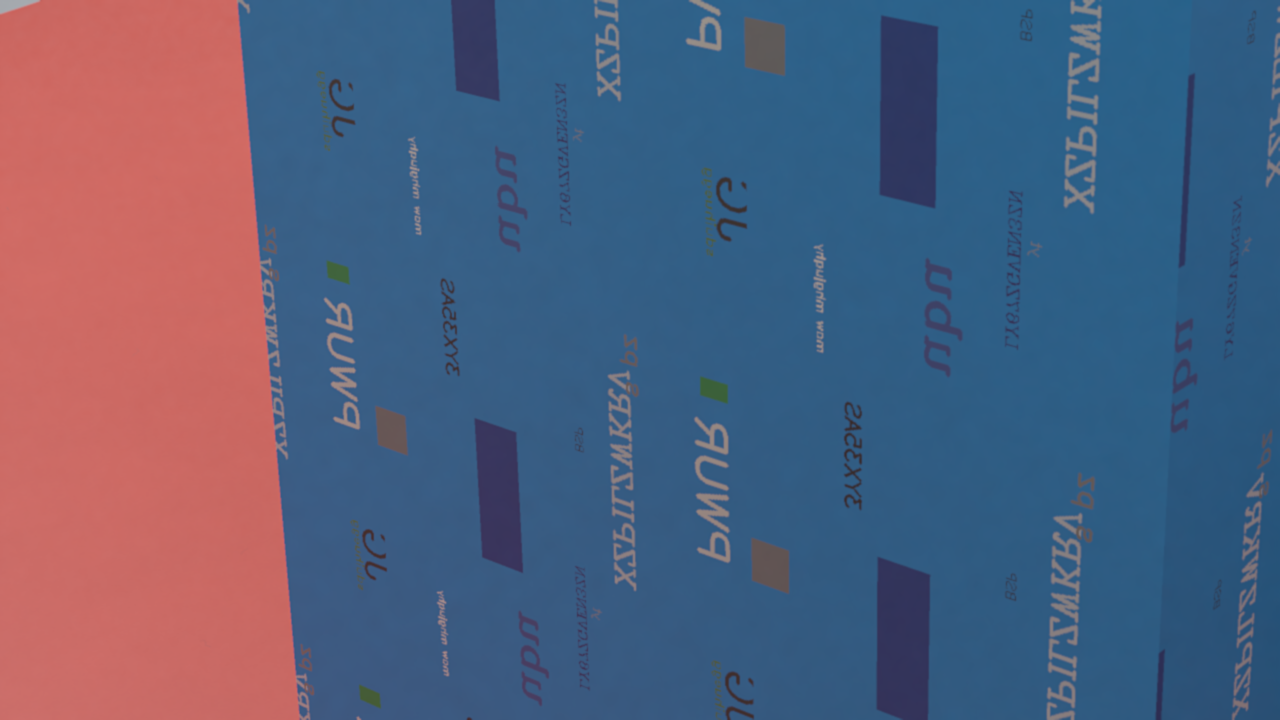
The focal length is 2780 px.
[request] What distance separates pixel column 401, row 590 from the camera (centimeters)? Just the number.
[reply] 44.2
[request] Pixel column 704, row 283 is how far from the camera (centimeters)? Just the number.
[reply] 37.7
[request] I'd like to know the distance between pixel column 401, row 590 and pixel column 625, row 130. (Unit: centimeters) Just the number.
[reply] 10.0
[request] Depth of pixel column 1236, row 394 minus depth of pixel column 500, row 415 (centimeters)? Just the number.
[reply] -6.8
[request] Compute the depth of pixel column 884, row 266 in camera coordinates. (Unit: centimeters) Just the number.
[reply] 35.5
